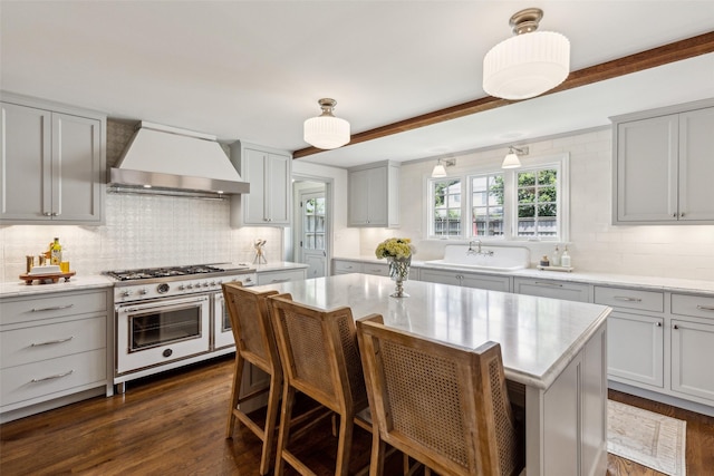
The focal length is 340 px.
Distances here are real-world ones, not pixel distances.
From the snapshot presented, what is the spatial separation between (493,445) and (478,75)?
222cm

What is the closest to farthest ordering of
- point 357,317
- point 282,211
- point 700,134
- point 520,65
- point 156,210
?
point 520,65 < point 357,317 < point 700,134 < point 156,210 < point 282,211

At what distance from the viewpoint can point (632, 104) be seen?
2756mm

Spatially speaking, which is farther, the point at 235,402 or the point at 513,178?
the point at 513,178

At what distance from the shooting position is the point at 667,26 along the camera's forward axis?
1.76 meters

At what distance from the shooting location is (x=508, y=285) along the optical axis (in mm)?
3451

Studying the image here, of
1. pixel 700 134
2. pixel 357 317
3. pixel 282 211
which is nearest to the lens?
pixel 357 317

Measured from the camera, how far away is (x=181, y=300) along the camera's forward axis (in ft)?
10.3

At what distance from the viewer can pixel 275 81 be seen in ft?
7.97

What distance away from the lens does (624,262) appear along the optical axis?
3.34m

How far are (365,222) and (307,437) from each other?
3.52 metres

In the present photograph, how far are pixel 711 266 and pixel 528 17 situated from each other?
2.87 m

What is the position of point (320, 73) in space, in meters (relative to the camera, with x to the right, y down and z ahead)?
(-0.25, -1.12, 2.28)

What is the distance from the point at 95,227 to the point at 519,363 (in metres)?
3.78

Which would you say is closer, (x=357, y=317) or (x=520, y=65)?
(x=520, y=65)

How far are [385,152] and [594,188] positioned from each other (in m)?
2.41

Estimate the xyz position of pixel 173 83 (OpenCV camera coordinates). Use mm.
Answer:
(-1338, -1130, 2455)

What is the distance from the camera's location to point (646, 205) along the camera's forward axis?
2920mm

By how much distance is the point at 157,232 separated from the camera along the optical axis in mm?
3658

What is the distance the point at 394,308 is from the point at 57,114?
3.18m

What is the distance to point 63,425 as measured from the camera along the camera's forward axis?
7.79ft

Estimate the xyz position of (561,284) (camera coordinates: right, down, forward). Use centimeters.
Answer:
(190, 43, 312)
